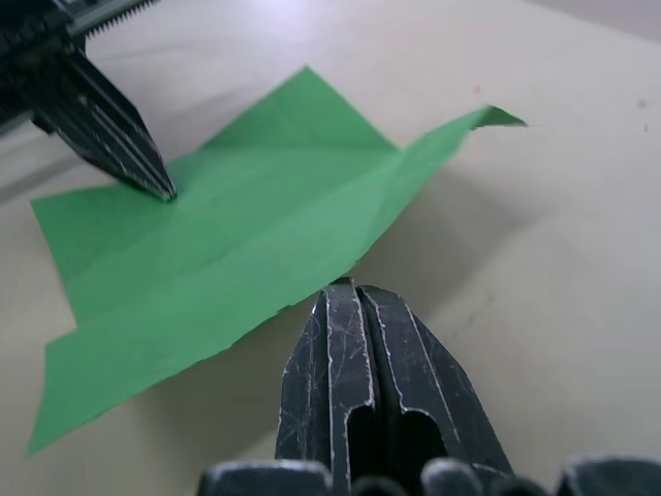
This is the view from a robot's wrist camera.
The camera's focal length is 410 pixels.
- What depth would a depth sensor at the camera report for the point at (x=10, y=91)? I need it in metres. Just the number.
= 0.16
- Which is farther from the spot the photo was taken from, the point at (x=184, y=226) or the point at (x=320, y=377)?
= point at (x=184, y=226)
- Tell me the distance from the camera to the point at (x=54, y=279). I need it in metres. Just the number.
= 0.17
